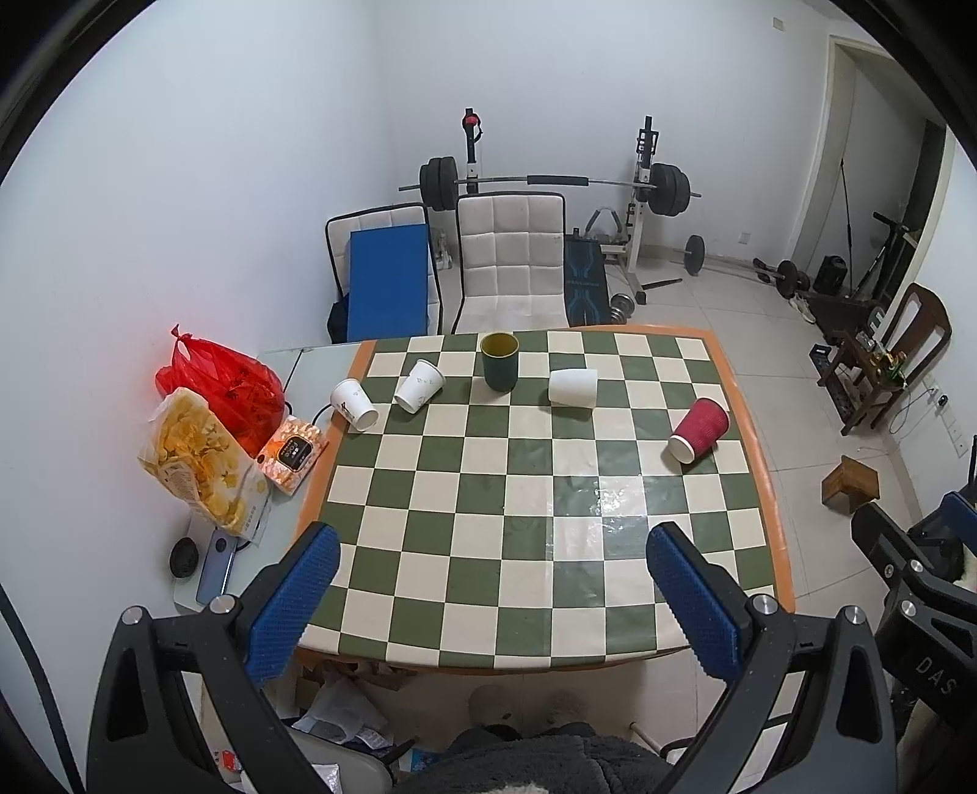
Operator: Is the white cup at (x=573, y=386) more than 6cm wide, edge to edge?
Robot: Yep
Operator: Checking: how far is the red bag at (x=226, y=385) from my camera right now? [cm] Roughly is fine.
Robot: 61cm
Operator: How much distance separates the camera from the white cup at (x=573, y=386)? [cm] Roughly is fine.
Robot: 68cm
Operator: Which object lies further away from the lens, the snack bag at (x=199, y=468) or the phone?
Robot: The phone
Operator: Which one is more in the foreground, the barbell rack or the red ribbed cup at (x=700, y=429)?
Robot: The red ribbed cup
